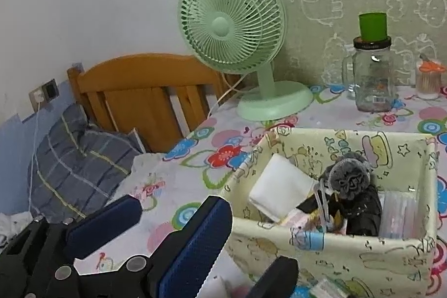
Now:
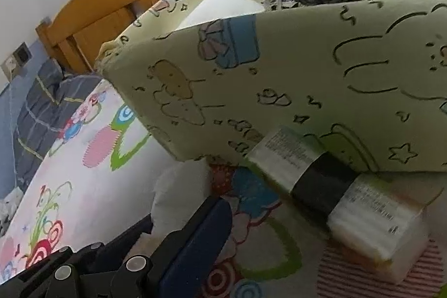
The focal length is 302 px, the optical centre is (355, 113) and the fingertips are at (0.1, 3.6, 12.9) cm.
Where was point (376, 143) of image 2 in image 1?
[374, 286]
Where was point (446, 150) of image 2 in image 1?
[410, 293]
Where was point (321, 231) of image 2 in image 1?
out of view
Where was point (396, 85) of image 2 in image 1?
[387, 268]
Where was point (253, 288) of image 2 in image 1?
out of view
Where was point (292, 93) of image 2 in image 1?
[335, 264]
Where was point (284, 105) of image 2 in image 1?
[329, 267]
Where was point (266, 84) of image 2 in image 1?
[322, 258]
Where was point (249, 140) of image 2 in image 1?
[304, 276]
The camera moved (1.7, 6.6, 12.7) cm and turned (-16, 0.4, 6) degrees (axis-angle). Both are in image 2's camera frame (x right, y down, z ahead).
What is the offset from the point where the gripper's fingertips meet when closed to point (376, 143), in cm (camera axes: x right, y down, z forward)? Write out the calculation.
In image 1: (374, 286)
Lens distortion: too large to triangulate
Depth by eye ≈ 13.6 cm
Right of the camera = (x - centre x) * depth / focal length = (376 - 355) * 13.6 / 302 = 0.9 cm
Down from the camera = (y - centre y) * depth / focal length = (143 - 113) * 13.6 / 302 = 1.4 cm
Offset = (right, down, depth) - fingertips = (0.9, 1.4, 13.6) - (0.1, 3.6, 12.9) = (0.8, -2.2, 0.7) cm
Is that point where the fingertips would close? no
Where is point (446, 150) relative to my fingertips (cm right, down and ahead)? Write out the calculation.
In image 1: (410, 293)
Lens distortion: too large to triangulate
Depth by eye ≈ 13.4 cm
Right of the camera ≈ 4.2 cm
Down from the camera ≈ 1.7 cm
Offset = (right, down, depth) - fingertips = (4.2, 1.7, 13.4) - (0.1, 3.6, 12.9) = (4.1, -1.9, 0.5) cm
Is that point where the fingertips would close? maybe
